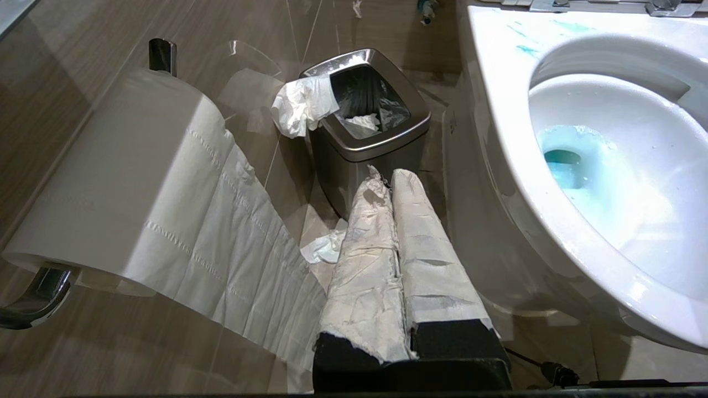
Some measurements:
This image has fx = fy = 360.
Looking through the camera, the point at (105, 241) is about 15 centimetres away.
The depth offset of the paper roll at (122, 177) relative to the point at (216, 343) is -28 centimetres.
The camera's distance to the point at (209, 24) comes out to 36 centimetres.
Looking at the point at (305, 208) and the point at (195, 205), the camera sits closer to the point at (195, 205).
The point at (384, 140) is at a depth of 58 centimetres.
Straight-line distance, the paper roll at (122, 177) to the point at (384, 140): 46 centimetres.
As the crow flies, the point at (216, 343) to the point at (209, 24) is 36 centimetres.
